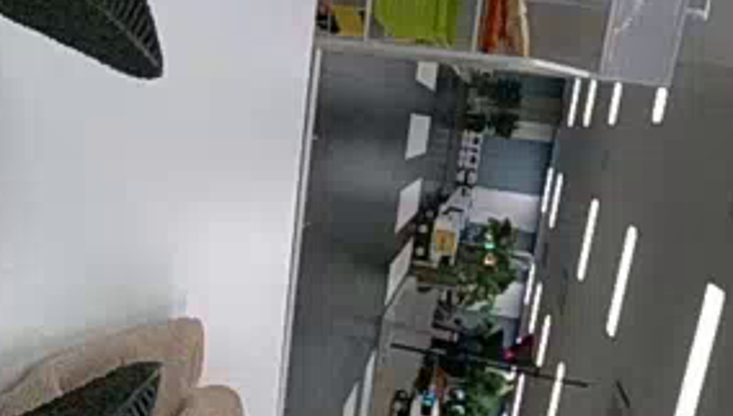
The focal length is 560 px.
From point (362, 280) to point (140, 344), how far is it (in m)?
4.975

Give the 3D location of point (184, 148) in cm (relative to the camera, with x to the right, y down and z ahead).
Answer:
(-12.5, -4.1, 38.9)

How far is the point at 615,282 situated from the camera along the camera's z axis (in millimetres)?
6603

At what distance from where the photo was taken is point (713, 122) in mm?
4392

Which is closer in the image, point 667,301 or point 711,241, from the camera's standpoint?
point 711,241

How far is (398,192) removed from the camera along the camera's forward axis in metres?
6.695

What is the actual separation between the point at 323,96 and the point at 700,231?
3161 millimetres

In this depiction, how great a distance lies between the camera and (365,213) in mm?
5014

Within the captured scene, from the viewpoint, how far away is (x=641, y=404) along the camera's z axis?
498.2 centimetres

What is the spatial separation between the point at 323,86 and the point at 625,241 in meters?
4.593

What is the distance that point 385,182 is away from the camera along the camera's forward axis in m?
5.717

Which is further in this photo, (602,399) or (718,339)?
(602,399)

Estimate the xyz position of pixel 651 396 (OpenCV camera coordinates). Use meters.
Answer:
(2.506, 1.657, 4.770)

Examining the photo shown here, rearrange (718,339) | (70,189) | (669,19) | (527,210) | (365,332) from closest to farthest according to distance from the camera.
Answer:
(70,189)
(669,19)
(718,339)
(365,332)
(527,210)

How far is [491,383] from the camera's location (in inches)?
464.62

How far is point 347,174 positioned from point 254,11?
3.685m

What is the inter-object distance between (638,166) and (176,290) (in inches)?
271.12

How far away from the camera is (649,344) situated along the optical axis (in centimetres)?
510.1

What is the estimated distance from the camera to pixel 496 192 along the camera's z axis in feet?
38.792

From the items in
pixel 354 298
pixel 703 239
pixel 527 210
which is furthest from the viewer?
pixel 527 210

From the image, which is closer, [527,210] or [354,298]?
[354,298]

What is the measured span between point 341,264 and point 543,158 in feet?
27.073

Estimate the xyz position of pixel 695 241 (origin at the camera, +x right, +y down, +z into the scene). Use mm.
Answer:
(2653, 270, 4392)
